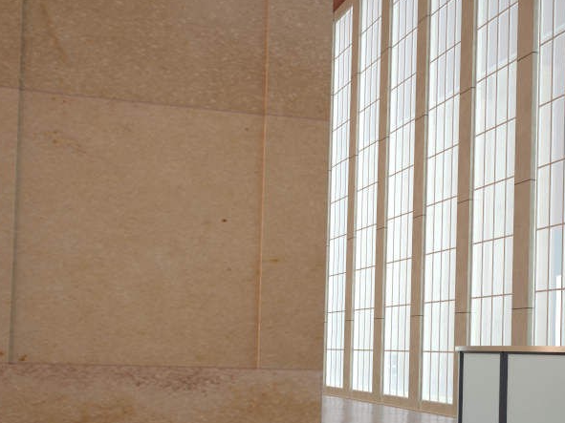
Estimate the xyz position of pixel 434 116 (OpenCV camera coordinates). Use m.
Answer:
(5.21, -3.23, 29.86)

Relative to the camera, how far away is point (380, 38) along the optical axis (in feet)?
114

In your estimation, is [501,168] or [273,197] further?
[501,168]

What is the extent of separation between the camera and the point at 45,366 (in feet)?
20.4

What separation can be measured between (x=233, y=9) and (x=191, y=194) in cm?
156

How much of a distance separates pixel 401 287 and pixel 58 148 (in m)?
25.6

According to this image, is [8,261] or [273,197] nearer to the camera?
[8,261]

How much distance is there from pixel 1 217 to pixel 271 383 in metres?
2.45

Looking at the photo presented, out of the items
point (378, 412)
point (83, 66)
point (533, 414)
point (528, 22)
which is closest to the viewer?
point (83, 66)

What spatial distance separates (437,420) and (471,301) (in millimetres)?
6616

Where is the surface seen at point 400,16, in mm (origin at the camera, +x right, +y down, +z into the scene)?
(4453, -7321, 33548)

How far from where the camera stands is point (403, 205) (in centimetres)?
3162

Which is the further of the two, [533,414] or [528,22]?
[528,22]

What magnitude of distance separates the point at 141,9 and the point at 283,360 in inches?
118

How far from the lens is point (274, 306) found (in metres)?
6.81

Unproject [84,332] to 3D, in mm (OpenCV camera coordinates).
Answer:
(-1515, 923, 6379)

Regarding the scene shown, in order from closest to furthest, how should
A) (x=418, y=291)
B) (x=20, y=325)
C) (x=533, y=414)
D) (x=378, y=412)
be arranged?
(x=20, y=325) < (x=533, y=414) < (x=378, y=412) < (x=418, y=291)

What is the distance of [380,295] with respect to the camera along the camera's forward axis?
32558mm

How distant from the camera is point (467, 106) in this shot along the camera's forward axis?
27.3 metres

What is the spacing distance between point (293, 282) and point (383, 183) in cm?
2670

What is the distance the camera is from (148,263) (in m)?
6.60

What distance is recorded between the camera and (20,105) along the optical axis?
21.3 feet

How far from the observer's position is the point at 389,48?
33967 mm
